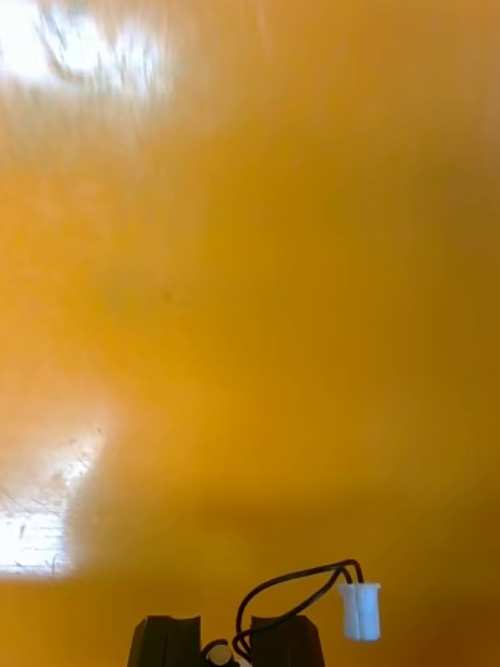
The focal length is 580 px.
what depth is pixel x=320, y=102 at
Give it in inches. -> About 3.5in from the camera.
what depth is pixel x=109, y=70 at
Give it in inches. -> About 3.4in from the camera.
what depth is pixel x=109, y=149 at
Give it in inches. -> About 3.5in from the camera.
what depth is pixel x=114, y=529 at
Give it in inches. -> About 4.5in from the camera.
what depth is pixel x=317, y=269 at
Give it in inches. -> About 3.8in from the camera.
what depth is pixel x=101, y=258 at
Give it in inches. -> About 3.7in from the camera.
